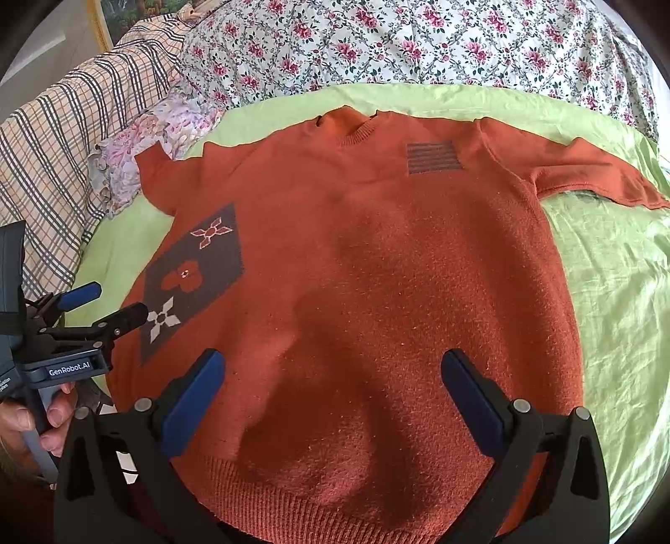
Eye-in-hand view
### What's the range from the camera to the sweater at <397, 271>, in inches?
I'd say 7.9 inches.

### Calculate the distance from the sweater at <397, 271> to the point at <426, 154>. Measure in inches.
About 8.5 inches, straight-line.

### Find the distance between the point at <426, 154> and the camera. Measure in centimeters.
Estimated at 31.4 centimeters.

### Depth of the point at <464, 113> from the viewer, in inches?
Its depth is about 13.5 inches.

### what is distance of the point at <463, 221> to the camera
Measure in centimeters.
I'd say 20.9 centimeters.

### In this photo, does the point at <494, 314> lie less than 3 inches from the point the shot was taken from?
no

